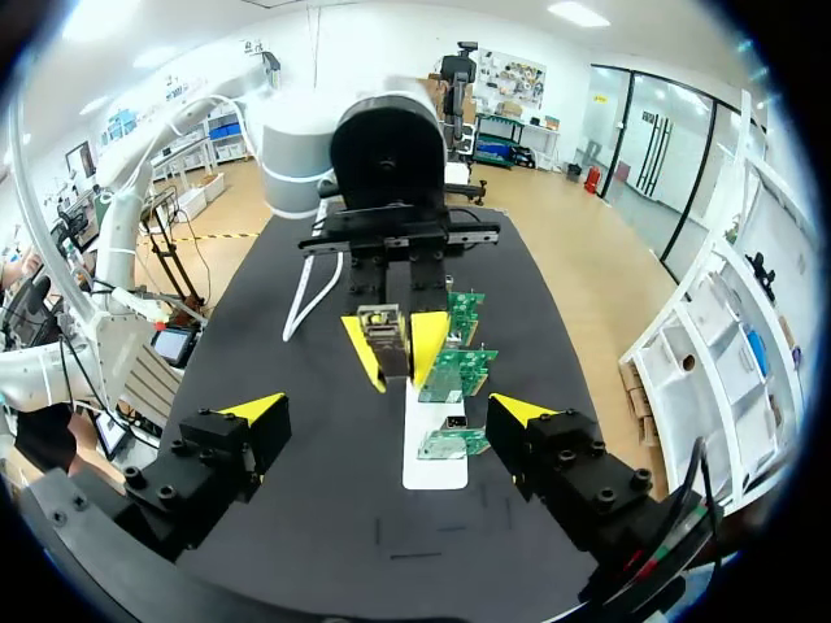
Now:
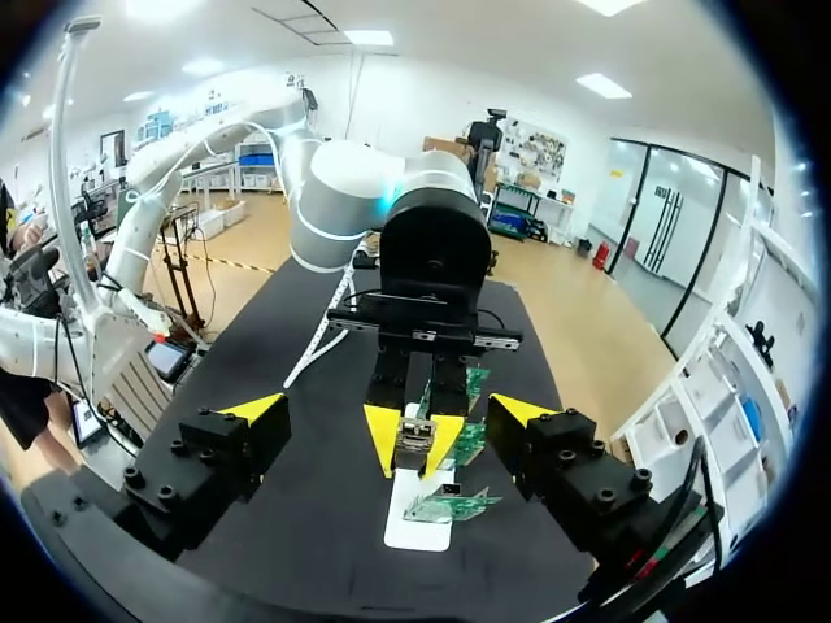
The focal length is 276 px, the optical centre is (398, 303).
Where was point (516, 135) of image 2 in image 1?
[491, 66]
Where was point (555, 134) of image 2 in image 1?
[531, 62]
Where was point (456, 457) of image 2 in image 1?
[462, 388]
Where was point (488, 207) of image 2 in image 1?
[471, 138]
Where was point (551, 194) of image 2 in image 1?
[534, 120]
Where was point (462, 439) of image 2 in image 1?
[465, 367]
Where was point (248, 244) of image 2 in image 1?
[233, 213]
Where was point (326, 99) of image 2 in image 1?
[288, 58]
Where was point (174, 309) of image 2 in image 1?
[172, 295]
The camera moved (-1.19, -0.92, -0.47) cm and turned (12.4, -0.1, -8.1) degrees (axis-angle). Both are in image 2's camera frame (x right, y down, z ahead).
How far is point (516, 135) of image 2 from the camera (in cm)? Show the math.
Match in image 1: (491, 66)
Lens distortion: too large to triangulate
Depth by eye ≈ 334.4 cm
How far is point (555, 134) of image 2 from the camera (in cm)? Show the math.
Match in image 1: (531, 62)
Lens distortion: too large to triangulate
Depth by eye ≈ 318.8 cm
